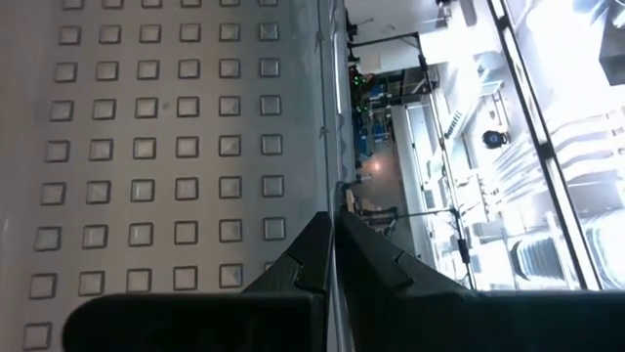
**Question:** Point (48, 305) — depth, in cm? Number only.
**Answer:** 11.6

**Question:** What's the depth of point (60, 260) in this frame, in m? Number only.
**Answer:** 0.117

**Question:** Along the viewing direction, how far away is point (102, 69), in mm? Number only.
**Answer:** 128

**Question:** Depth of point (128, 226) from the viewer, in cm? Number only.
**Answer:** 12.0

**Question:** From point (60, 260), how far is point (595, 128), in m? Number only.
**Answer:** 3.184

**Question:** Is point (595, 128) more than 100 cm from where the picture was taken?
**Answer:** yes

